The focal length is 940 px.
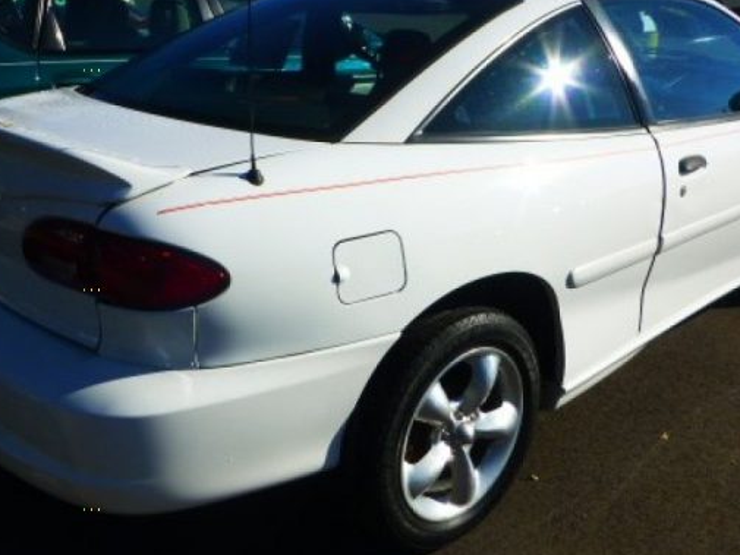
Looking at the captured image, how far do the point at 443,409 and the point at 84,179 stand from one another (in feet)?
3.57

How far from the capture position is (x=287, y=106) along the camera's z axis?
2610mm

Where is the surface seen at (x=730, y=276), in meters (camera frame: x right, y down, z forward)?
(1.37, -0.01, 3.56)

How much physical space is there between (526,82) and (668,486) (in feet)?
4.32

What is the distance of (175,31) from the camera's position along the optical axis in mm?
4935

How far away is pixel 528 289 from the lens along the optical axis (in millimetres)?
2673

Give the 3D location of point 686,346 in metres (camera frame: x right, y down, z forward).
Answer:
(1.32, 0.29, 3.95)

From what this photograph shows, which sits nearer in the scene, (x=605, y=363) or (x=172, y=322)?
(x=172, y=322)

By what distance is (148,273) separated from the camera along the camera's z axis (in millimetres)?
1985

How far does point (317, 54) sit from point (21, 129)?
0.97 m

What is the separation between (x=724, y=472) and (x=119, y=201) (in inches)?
82.6

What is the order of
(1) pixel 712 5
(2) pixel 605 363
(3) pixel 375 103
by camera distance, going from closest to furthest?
(3) pixel 375 103 < (2) pixel 605 363 < (1) pixel 712 5

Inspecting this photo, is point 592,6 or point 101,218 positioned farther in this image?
point 592,6

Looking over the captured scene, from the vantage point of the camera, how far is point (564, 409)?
11.2ft

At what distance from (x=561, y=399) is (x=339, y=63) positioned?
4.01 ft

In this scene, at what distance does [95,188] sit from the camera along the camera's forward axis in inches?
80.3

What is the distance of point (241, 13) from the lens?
333cm

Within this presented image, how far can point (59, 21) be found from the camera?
4.46m

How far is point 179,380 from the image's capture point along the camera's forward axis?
2022mm

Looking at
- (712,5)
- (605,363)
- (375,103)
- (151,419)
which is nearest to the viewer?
(151,419)

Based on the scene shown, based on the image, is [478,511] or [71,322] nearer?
[71,322]

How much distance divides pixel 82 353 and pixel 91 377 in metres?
0.09

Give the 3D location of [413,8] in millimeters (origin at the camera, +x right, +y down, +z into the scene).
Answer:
(141, -867, 2971)
